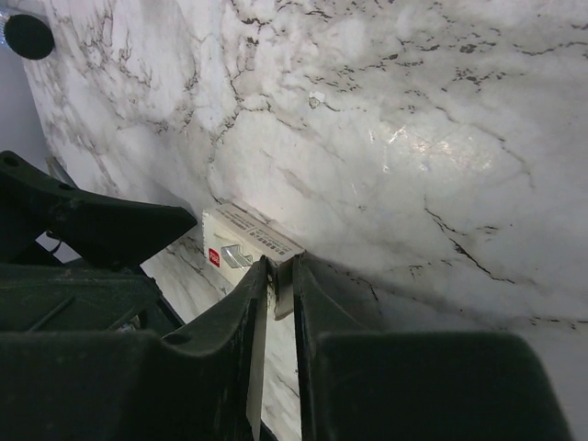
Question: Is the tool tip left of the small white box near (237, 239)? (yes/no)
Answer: No

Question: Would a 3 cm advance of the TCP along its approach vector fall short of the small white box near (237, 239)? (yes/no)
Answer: No

